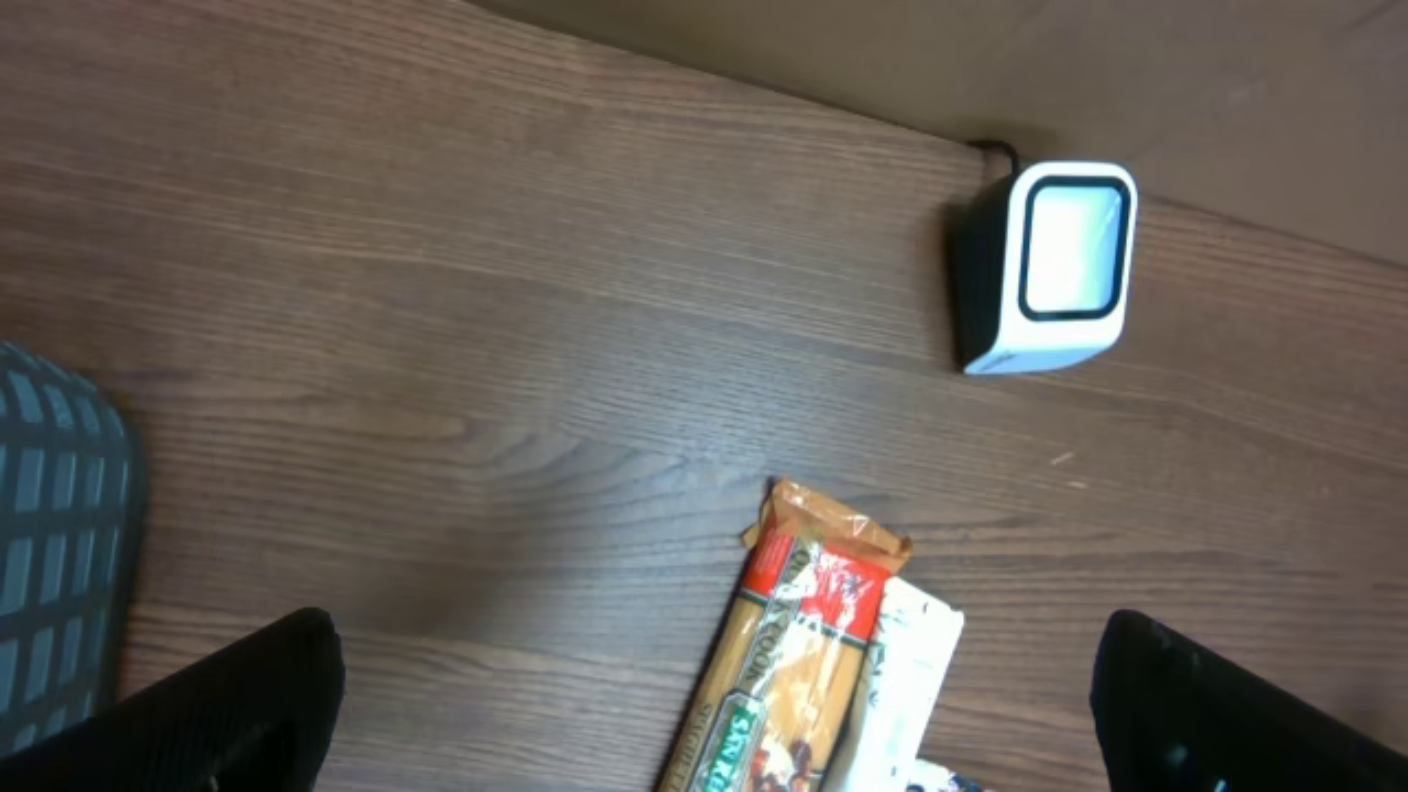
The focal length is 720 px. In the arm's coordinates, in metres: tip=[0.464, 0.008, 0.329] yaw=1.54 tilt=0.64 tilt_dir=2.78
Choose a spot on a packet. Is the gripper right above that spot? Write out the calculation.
Packet: at (764, 716)
Going straight down, the gripper lands at: (569, 538)
Offset right in the image: about 0.109 m
Offset up in the image: about -0.098 m
Image right, in the arm's axes = (cos(yaw), sin(yaw)) = (cos(1.54), sin(1.54)) = (0.031, 1.000)
Image up, in the arm's axes = (-sin(yaw), cos(yaw)) = (-1.000, 0.031)
Move = offset right * image right + offset up * image up = 0.109 * (0.031, 1.000) + (-0.098) * (-1.000, 0.031) = (0.101, 0.106) m
New position = tip + move = (0.464, 0.008) + (0.101, 0.106) = (0.565, 0.114) m
Length of the move = sqrt(0.101^2 + 0.106^2) = 0.146 m
Lined up (within 0.02 m)? 0.146 >= 0.02, so no
